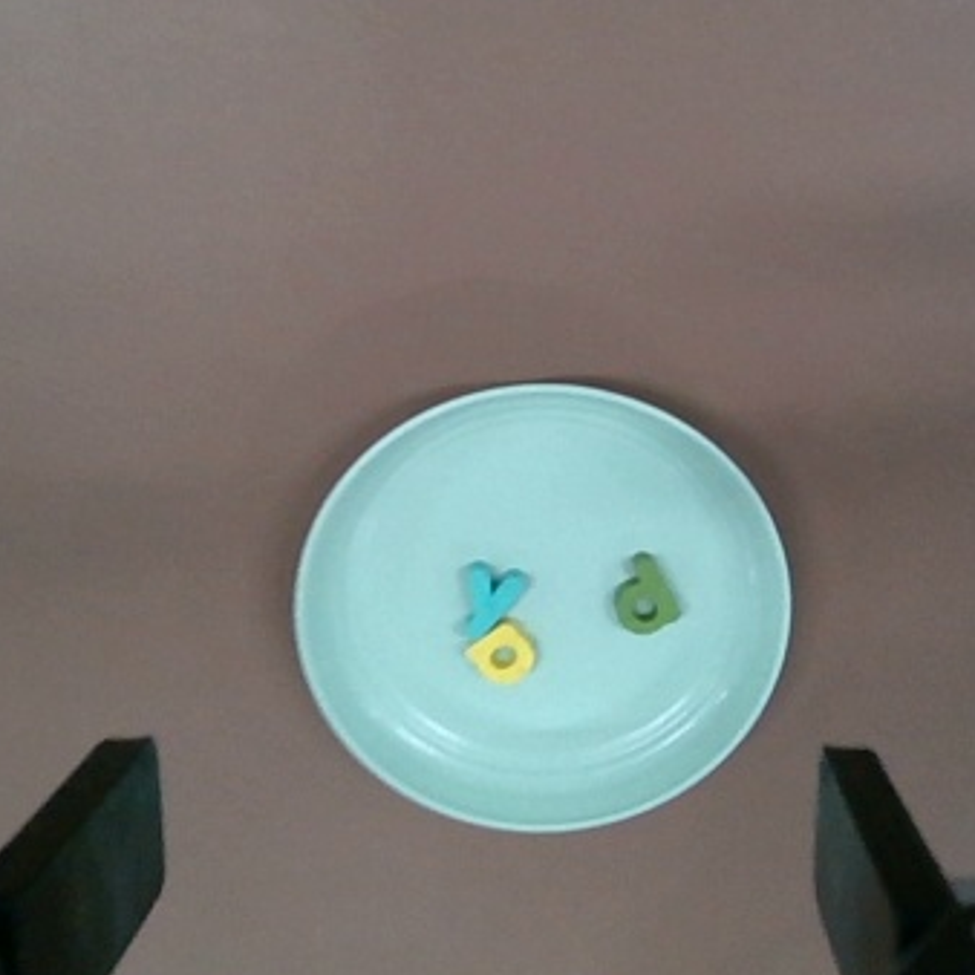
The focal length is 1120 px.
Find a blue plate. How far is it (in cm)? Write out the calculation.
Position in the image: (555, 483)
Edges: (295, 607), (788, 607)
Size in pixels = 788 - 295 = 493 px
Real size ≈ 19.7 cm
Distance = focal length · real size / size in pixels = 1120 · 19.7 / 493 = 44.8 cm
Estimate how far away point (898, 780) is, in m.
0.498
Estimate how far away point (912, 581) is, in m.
0.472
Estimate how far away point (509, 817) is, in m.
0.474
